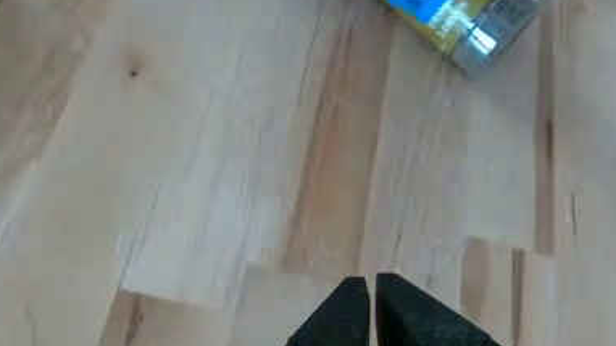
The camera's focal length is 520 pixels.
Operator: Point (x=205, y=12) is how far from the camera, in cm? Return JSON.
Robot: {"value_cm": 25.1}
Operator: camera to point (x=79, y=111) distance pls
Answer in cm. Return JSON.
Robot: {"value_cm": 21.7}
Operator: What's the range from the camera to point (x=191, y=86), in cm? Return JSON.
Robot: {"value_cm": 23.2}
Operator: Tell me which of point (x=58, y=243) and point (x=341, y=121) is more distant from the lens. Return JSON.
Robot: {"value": "point (x=341, y=121)"}
